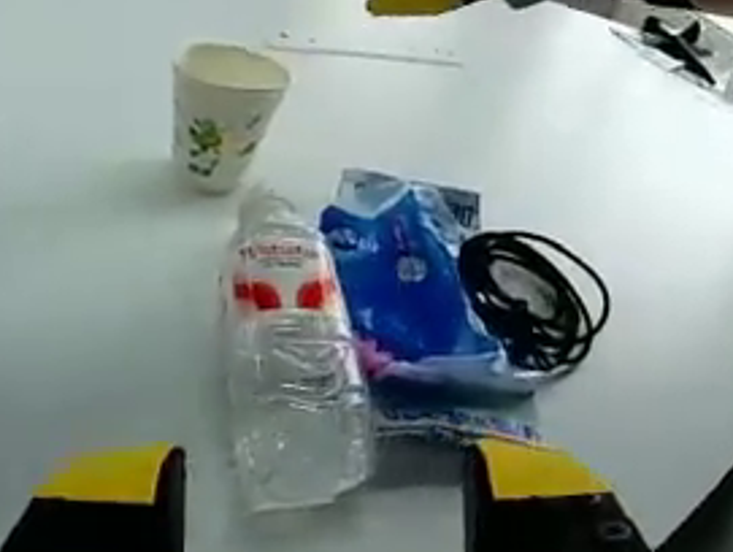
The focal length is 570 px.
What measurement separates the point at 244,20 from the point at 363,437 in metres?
0.550

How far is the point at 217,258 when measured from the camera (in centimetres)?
31.8

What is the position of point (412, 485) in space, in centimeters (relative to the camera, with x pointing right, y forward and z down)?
(2.2, 25.0, 9.7)

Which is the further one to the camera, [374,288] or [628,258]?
[628,258]

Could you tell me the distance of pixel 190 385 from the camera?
0.251 metres

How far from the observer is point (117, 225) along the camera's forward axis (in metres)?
0.308

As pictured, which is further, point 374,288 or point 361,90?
point 361,90

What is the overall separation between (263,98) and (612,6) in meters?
2.818

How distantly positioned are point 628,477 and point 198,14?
621 mm

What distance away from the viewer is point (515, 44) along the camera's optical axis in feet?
2.965

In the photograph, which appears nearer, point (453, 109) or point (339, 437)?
point (339, 437)

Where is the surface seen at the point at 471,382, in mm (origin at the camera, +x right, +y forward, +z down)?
(51, 270, 52)

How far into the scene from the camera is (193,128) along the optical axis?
324 millimetres

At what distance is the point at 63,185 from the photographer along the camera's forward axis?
1.040ft

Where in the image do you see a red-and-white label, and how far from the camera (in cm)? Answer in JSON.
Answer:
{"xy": [282, 280], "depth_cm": 24.2}

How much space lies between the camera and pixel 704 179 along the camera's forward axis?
2.339ft

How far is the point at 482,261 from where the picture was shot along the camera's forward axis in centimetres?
35.1

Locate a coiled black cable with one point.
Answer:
(534, 293)

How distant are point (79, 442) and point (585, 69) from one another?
1.011 m
